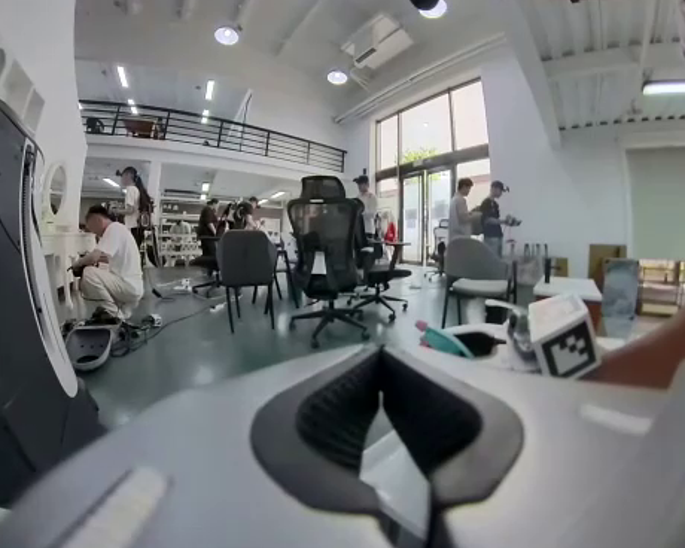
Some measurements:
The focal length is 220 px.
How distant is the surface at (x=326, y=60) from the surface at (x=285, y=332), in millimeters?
7127mm
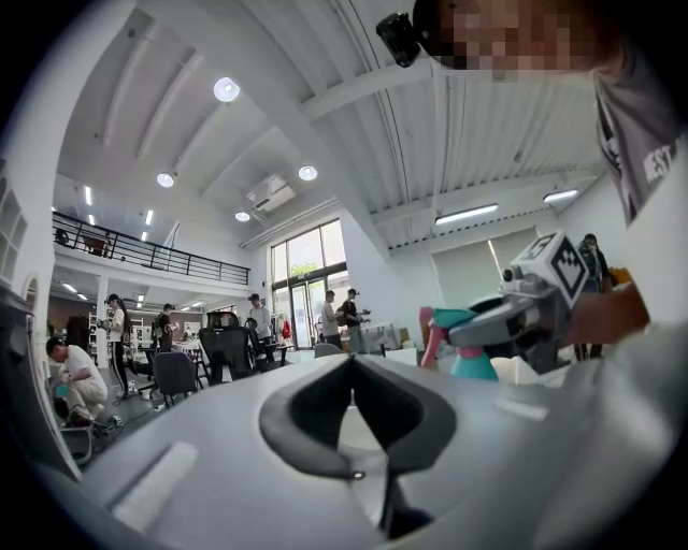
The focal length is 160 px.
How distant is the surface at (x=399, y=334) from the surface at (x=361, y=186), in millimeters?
3723mm
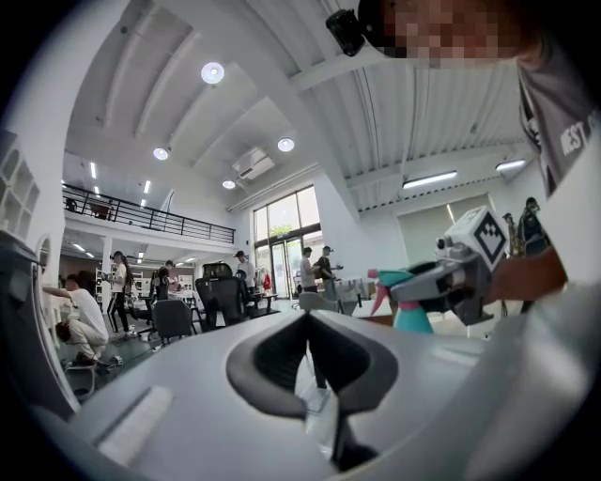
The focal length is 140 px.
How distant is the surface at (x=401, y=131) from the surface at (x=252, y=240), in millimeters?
6512mm
